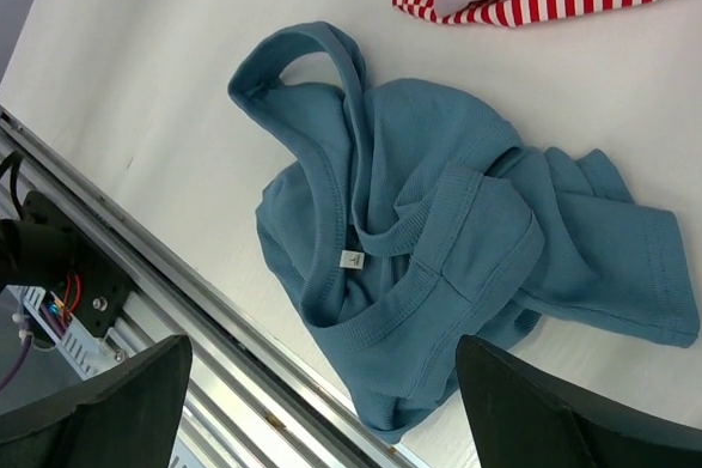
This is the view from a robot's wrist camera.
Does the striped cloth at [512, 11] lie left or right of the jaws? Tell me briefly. Looks like right.
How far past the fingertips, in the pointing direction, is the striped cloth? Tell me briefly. That'd be 237 mm.
